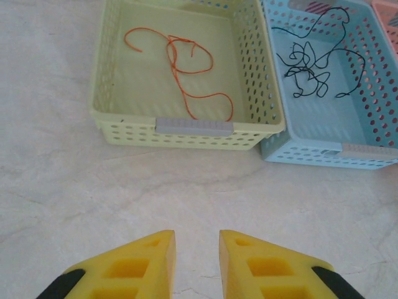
Of the surface at <72, 163> and the yellow-green basket @ <186, 128>, the one sitting further away is the surface at <72, 163>.
Depth-wise, of the surface at <19, 72> and the blue basket @ <323, 146>, the nearer is the blue basket @ <323, 146>.
The camera's distance to the surface at <174, 106> comes out to 342 millimeters.
The surface at <30, 127> appears at a camera distance of 291 millimeters.
The vector from the blue basket @ <323, 146> to the yellow-green basket @ <186, 128> has a length of 152 millimeters.
In camera coordinates, the surface at <94, 241> has a depth of 256 millimeters.
The surface at <29, 52> appears at a camera distance of 332 millimeters.
